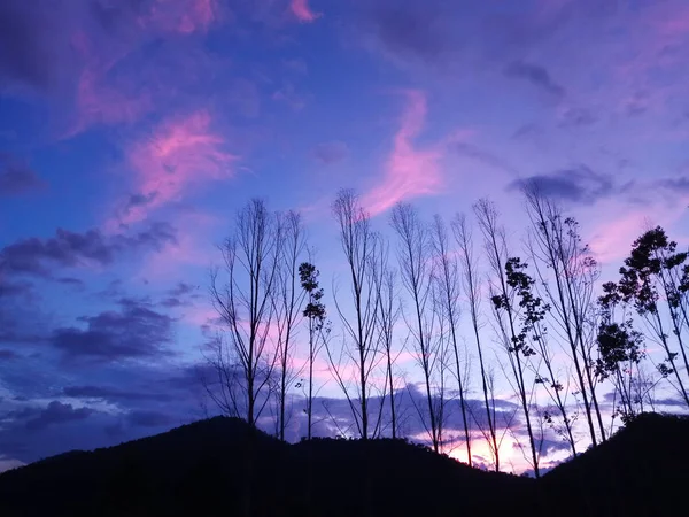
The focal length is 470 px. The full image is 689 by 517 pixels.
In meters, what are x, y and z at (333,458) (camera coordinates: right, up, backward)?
(-0.74, -13.56, -31.94)

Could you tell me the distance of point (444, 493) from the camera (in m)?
27.8

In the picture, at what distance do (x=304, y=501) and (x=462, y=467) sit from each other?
12.2 metres

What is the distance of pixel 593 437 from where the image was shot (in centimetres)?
1692

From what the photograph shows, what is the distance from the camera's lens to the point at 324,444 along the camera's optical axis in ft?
113

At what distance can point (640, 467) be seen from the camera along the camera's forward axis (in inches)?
977

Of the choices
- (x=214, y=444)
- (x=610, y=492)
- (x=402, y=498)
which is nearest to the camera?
(x=610, y=492)

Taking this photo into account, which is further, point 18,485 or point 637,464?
point 18,485

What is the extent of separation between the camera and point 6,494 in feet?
94.2

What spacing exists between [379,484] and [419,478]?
2.69m

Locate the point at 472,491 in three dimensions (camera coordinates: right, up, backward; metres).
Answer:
(7.67, -13.92, -28.27)

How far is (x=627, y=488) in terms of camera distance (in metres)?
22.8

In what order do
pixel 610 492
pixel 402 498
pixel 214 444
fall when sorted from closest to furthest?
pixel 610 492, pixel 402 498, pixel 214 444

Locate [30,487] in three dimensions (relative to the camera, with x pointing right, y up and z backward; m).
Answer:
(-19.56, -14.27, -29.41)

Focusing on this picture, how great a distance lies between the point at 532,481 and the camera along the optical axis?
2964 centimetres

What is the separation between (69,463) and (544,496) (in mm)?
30191

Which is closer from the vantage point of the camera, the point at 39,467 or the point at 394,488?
the point at 394,488

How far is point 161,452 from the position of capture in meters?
32.2

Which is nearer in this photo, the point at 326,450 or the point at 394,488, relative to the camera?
the point at 394,488

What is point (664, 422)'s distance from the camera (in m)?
29.7

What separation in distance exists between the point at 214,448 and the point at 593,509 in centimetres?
2264

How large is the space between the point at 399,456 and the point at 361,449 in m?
2.91

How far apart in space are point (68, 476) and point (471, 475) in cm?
2558
